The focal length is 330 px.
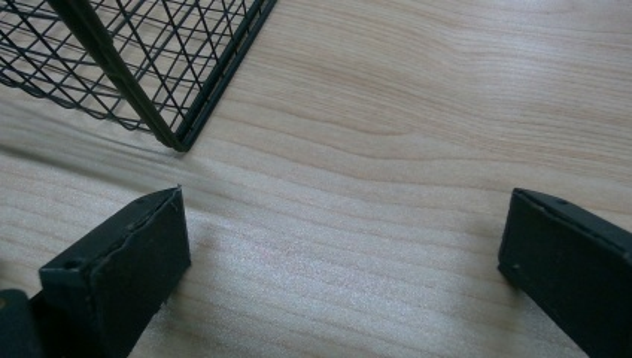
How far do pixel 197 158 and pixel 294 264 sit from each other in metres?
0.050

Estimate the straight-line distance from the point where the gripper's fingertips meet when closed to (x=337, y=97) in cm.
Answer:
3.9

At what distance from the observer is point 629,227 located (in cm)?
9.9

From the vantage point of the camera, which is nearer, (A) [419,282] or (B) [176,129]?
(A) [419,282]

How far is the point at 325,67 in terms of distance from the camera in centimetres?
13.0

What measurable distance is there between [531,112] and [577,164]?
0.078ft

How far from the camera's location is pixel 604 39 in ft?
0.445

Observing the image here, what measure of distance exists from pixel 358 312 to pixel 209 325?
41mm

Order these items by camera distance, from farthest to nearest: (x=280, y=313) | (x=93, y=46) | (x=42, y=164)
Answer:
(x=42, y=164) → (x=280, y=313) → (x=93, y=46)

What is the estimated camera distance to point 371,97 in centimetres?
12.3

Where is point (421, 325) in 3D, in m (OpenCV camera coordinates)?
(0.029, 0.040, 0.087)

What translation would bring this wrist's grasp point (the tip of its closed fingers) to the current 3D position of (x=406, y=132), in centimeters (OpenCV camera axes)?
(2.4, -2.3, 0.3)

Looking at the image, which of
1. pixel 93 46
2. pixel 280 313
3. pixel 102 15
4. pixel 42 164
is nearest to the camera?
pixel 93 46

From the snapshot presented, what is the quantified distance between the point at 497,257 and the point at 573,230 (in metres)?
0.035

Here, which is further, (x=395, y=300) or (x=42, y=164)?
(x=42, y=164)

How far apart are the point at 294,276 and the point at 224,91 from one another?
7.5 cm

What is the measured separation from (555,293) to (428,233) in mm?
35

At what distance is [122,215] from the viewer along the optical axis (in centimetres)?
6.8

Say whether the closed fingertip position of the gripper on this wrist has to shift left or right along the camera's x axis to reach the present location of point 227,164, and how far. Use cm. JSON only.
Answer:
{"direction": "left", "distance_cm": 3.9}

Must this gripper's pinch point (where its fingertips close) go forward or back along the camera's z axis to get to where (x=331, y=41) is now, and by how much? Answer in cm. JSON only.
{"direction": "forward", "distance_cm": 2.4}

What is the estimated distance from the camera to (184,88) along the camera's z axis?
0.125 metres

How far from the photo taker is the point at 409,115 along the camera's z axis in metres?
0.119

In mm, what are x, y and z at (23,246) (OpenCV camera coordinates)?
(-90, 21, 99)

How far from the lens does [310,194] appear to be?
0.345ft

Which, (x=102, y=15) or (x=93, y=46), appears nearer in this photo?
(x=93, y=46)

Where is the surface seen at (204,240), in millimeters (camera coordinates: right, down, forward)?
(-34, 19, 99)

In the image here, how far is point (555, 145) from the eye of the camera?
0.113 metres
